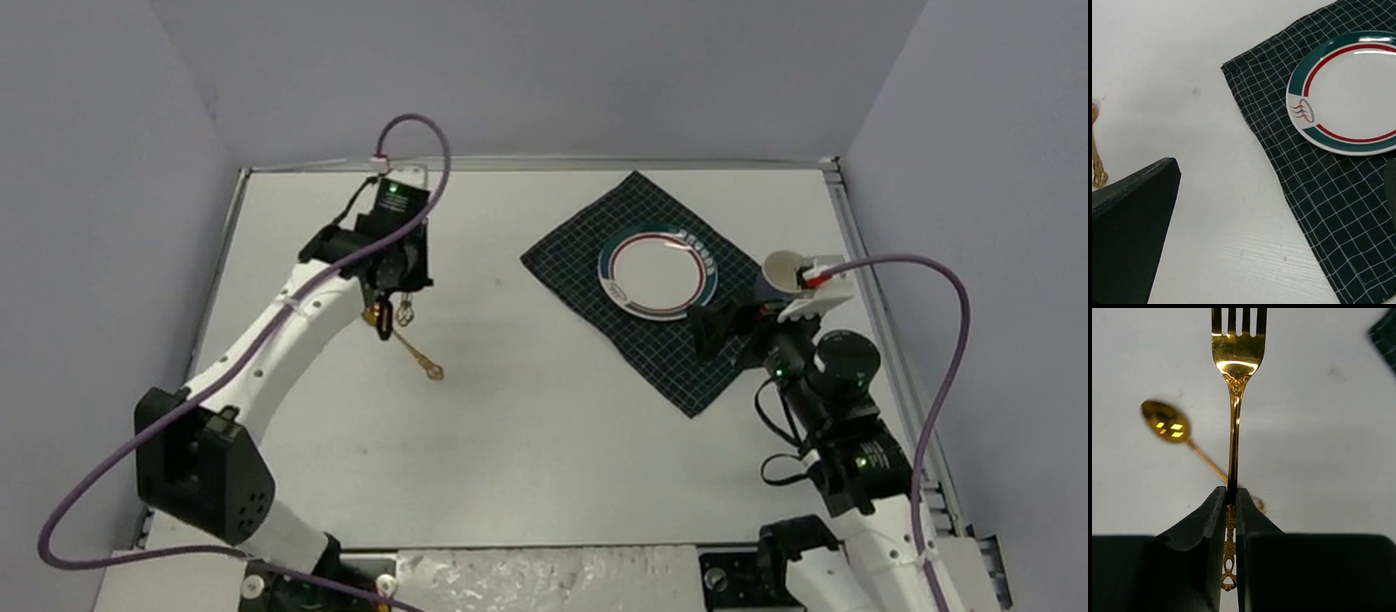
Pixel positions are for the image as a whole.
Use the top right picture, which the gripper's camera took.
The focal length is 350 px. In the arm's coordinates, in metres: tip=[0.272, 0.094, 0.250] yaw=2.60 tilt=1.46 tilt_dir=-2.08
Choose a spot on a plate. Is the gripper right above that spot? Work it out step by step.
Plate: at (1365, 92)
Spot straight below the gripper: (1351, 271)
Error right in the image ~ 0.043 m
Error up in the image ~ 0.218 m
Image right, in the arm's axes = (cos(yaw), sin(yaw)) = (cos(2.60), sin(2.60)) = (-0.857, 0.516)
Image up, in the arm's axes = (-sin(yaw), cos(yaw)) = (-0.516, -0.857)
Move = error right * image right + error up * image up = 0.043 * (-0.857, 0.516) + 0.218 * (-0.516, -0.857) = (-0.149, -0.165) m
New position = tip + move = (0.272, 0.094) + (-0.149, -0.165) = (0.123, -0.071) m
Length of the move = sqrt((-0.149)**2 + (-0.165)**2) = 0.222 m
Lined up (within 0.02 m)? 0.222 >= 0.02, so no
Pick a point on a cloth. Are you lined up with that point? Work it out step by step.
Cloth: at (1335, 214)
Spot straight below the gripper: (1351, 271)
Error right in the image ~ -0.011 m
Error up in the image ~ 0.060 m
Image right, in the arm's axes = (cos(yaw), sin(yaw)) = (cos(2.60), sin(2.60)) = (-0.857, 0.516)
Image up, in the arm's axes = (-sin(yaw), cos(yaw)) = (-0.516, -0.857)
Move = error right * image right + error up * image up = -0.011 * (-0.857, 0.516) + 0.060 * (-0.516, -0.857) = (-0.022, -0.057) m
New position = tip + move = (0.272, 0.094) + (-0.022, -0.057) = (0.250, 0.037) m
Length of the move = sqrt((-0.022)**2 + (-0.057)**2) = 0.061 m
Lined up (within 0.02 m)? 0.061 >= 0.02, so no
